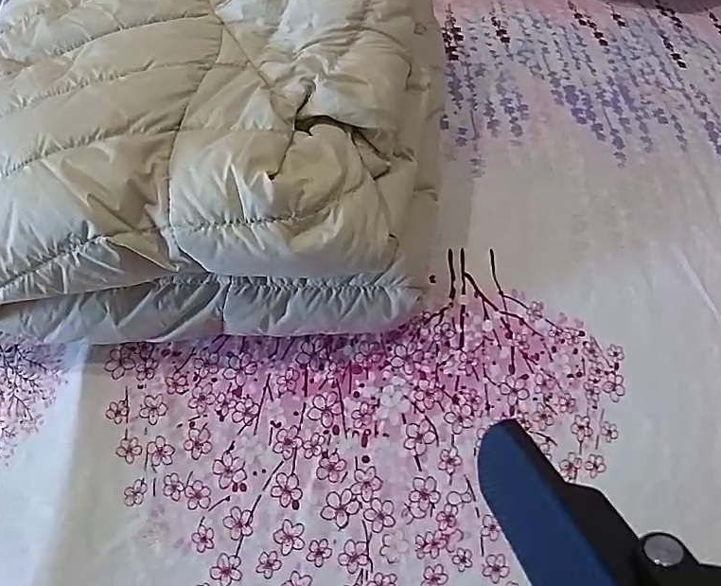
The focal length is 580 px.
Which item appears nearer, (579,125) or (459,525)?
(459,525)

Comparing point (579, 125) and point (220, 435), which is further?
point (579, 125)

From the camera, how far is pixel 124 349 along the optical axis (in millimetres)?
289

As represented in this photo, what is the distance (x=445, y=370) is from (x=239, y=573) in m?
0.134

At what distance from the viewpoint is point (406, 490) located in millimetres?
251

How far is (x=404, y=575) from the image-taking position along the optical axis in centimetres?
23.2

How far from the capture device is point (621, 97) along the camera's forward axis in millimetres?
376

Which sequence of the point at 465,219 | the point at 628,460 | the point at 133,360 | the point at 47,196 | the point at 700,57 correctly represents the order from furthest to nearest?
the point at 700,57
the point at 465,219
the point at 133,360
the point at 628,460
the point at 47,196

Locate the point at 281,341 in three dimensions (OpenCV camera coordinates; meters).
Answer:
(-0.039, 0.024, 0.290)

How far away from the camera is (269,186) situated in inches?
8.73

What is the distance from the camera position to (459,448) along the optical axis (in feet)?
0.854

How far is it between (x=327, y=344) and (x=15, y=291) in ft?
0.503

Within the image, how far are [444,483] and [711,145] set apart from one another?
29.8 cm

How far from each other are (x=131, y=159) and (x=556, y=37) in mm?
346

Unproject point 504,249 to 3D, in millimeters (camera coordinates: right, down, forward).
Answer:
(80, -23, 314)

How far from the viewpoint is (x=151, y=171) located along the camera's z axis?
0.763ft

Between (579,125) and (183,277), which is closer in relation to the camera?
(183,277)

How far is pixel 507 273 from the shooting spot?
1.007 feet

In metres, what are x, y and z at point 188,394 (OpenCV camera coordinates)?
(-0.084, 0.051, 0.277)

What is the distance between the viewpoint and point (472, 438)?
0.263 metres

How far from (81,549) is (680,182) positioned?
1.322 ft

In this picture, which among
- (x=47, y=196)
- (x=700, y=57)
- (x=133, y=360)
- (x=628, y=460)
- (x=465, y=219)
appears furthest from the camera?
(x=700, y=57)

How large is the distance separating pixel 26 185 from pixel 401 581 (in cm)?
24.2
